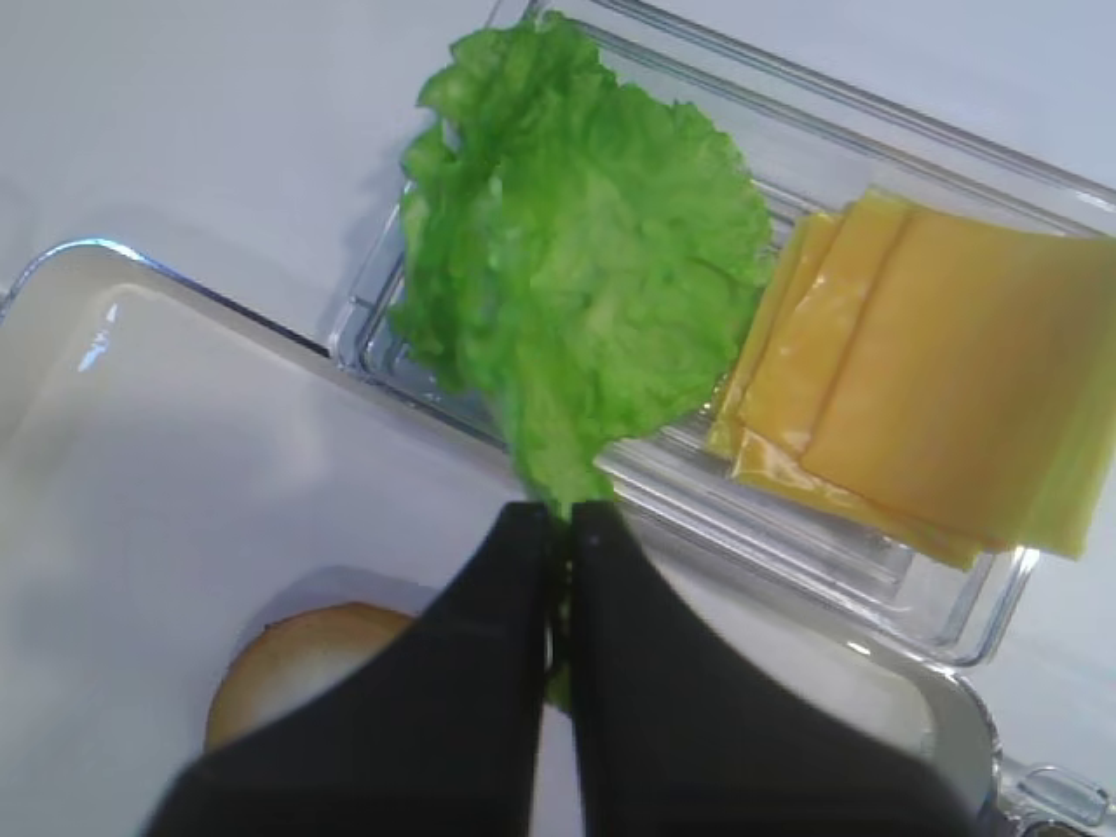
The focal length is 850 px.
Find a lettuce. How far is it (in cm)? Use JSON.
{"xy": [586, 227], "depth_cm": 26.8}
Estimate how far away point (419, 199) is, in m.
0.225
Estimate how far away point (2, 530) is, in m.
0.323
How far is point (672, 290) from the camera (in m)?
0.273
